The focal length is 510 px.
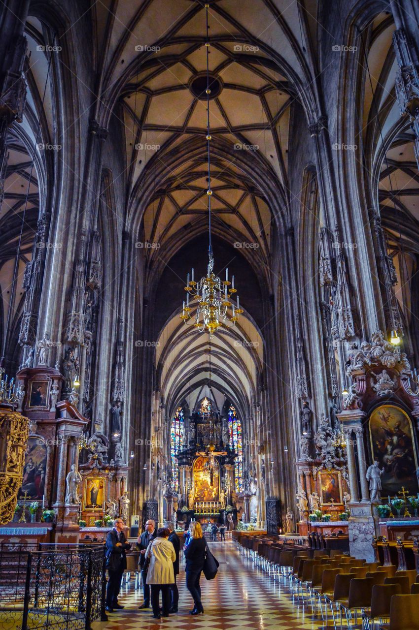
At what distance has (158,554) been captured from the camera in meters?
6.95

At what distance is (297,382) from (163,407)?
81.3ft

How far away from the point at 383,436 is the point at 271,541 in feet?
27.4

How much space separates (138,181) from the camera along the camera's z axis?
24.8 m

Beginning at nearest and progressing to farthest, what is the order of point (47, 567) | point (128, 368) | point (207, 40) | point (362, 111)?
point (47, 567)
point (362, 111)
point (207, 40)
point (128, 368)

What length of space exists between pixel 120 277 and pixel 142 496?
41.1ft

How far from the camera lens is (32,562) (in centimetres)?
859

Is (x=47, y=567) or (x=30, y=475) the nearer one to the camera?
(x=47, y=567)

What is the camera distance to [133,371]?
27.5m

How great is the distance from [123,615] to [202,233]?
27649 mm

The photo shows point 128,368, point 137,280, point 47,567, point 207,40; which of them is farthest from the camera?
point 137,280

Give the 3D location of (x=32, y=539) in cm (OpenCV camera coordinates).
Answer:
(-389, 494, 1115)

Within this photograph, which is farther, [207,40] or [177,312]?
[177,312]

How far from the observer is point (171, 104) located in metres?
23.6

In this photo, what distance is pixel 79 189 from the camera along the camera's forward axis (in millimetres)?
16391

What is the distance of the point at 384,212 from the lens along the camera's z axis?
23797mm

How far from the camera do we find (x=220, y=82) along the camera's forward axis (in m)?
22.7

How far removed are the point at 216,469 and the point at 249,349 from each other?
67.2 feet

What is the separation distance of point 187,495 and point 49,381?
43284mm

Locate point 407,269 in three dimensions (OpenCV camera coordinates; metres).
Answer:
(10.37, -2.36, 26.58)

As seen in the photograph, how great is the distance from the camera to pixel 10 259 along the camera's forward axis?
26703mm

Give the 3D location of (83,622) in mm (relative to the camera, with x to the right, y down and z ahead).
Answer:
(-1524, 3711, 6113)
